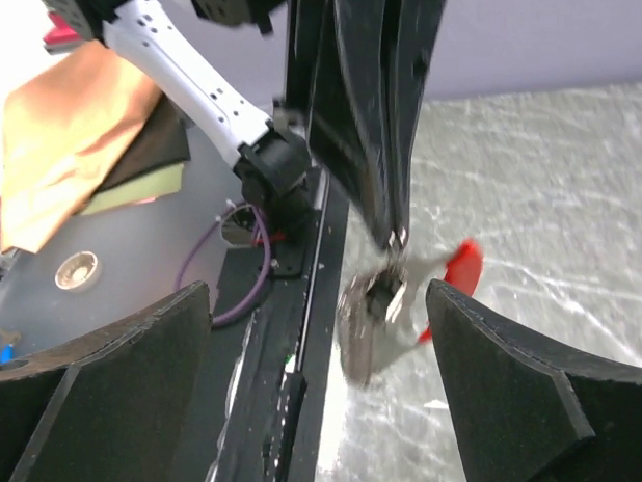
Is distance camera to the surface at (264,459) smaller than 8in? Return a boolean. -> False
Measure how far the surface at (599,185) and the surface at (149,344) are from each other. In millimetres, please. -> I'd say 589mm.
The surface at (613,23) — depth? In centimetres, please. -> About 58.6cm from the camera.
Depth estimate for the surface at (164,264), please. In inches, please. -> Roughly 23.3in from the viewpoint.
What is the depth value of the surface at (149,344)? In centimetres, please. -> Its depth is about 10.2cm.
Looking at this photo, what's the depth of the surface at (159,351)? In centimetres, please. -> The depth is 10.8cm.
